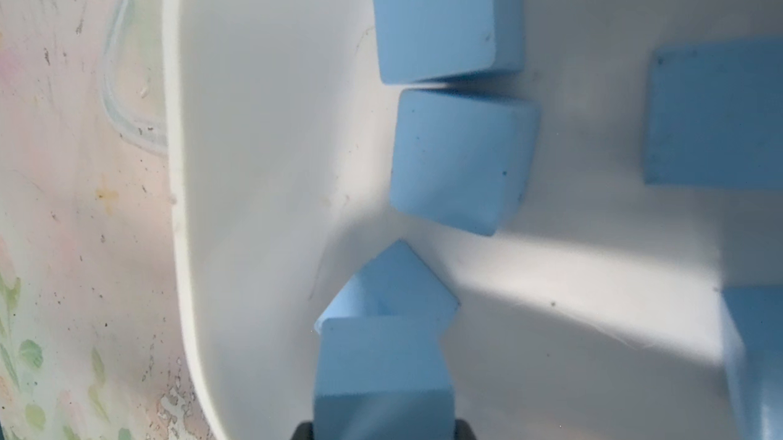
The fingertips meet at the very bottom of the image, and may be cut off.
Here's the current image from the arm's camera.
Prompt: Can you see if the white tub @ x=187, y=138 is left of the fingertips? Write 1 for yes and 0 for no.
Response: 1

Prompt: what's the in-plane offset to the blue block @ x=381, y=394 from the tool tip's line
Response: 0cm to the right, 2cm up

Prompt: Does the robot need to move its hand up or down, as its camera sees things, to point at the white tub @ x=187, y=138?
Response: up

